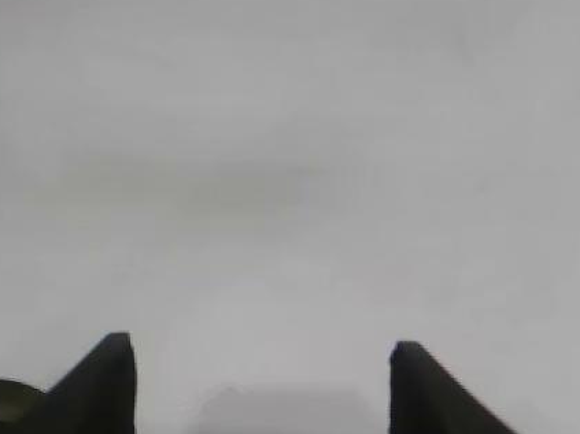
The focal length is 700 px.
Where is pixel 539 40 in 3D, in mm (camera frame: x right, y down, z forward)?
(118, -84, 337)

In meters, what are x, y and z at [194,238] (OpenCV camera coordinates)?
(-0.043, 0.010, 0.311)

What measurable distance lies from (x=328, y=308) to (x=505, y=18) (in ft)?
0.541

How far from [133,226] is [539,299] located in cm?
17.7

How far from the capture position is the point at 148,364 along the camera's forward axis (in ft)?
0.967

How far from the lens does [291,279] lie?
0.999 ft

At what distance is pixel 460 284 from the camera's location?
0.303 m

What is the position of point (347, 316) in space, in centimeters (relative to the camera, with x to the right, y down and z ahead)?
(2.4, 4.2, 29.9)

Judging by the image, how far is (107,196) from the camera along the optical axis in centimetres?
31.7

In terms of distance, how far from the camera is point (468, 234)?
0.309m

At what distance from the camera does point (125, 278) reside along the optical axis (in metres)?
0.306

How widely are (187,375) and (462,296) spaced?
4.75 inches

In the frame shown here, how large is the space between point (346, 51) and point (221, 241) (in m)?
0.111

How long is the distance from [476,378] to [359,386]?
0.155 ft

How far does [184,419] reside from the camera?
11.34 inches

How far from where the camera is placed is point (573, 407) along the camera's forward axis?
0.940 feet

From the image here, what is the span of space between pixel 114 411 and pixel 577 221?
25.7 centimetres

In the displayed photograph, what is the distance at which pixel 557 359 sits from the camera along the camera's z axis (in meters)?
0.293
